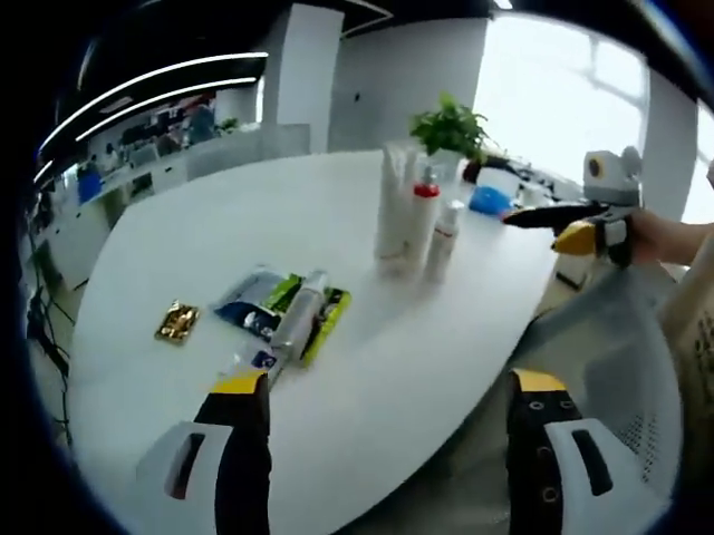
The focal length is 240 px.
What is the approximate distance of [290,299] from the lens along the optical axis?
11.19 inches

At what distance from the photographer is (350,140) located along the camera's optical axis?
290.4 centimetres

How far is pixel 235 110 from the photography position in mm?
3457

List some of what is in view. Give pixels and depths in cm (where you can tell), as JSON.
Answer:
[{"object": "grey mesh chair", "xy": [625, 368]}, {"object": "silver-white bottle", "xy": [296, 323], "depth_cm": 22.0}, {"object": "white table", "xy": [223, 223], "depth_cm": 42.6}, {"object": "potted plant", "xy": [450, 128], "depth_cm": 82.1}, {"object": "blue pack", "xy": [489, 201], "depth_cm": 60.5}, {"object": "small white bottle", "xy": [444, 240], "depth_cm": 30.2}]

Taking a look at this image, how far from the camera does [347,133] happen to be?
2872 millimetres

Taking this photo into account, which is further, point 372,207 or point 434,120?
point 434,120

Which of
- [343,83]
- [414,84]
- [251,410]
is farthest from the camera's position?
[343,83]

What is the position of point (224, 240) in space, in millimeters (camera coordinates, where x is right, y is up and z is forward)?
(-295, 65, 376)

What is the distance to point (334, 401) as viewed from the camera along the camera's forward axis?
193 mm

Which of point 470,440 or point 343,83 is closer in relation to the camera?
point 470,440

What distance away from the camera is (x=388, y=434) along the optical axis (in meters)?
0.173

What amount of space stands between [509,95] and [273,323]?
2.504 metres

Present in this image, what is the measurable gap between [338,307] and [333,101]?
11.802 feet

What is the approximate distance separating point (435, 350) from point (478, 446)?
120 millimetres

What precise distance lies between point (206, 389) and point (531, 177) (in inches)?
64.96

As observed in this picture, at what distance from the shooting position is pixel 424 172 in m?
0.285

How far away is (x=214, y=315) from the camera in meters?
0.243

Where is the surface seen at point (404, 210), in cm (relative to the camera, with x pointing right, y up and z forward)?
(3.1, 8.2, 29.2)
